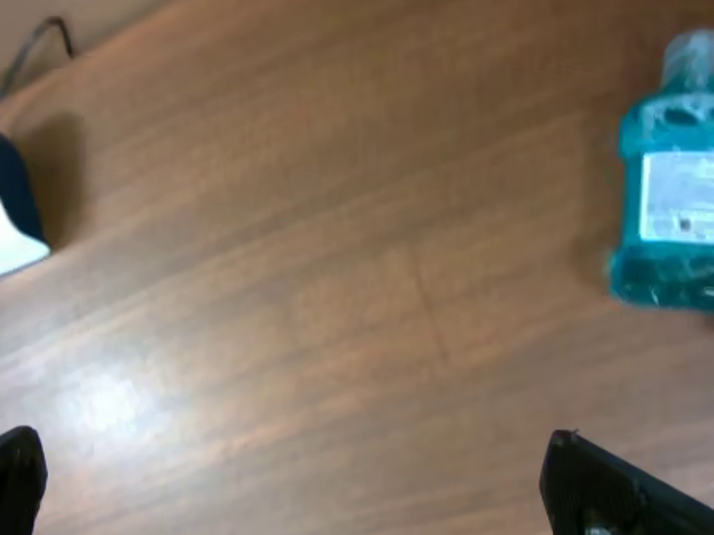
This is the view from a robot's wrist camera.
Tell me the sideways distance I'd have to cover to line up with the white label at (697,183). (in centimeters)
right 24.7 cm
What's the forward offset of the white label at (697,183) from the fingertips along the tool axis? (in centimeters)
23.7 cm
